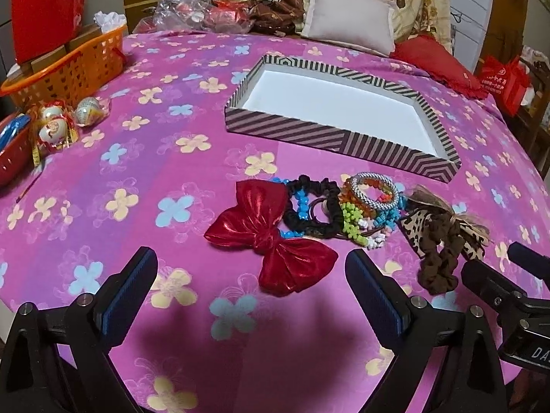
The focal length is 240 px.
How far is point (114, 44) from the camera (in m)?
0.402
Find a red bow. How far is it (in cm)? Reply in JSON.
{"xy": [295, 264], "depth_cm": 17.5}
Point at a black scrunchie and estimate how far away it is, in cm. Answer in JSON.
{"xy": [326, 188], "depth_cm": 23.0}
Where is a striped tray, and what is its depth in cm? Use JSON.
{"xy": [276, 127], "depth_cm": 27.8}
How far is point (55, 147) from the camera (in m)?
0.276
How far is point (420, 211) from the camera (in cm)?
20.8
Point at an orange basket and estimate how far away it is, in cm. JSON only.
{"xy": [78, 74], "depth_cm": 34.2}
